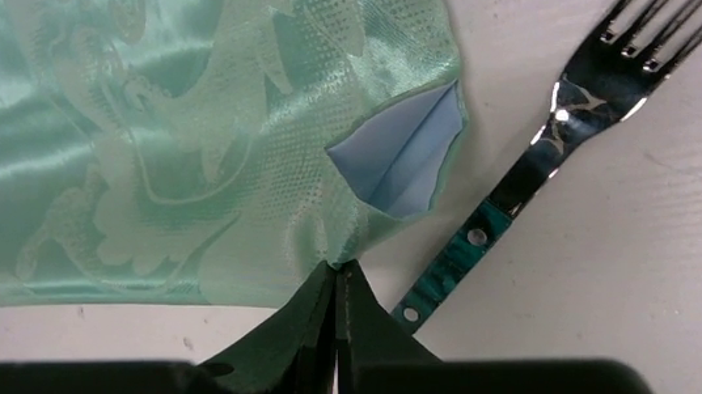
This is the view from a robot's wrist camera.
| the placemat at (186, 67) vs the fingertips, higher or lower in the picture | higher |
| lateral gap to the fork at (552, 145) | right by 6.5 centimeters |
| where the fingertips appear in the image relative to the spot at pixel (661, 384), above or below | above |
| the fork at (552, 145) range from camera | 15.8 centimeters |
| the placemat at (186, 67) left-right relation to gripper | left |
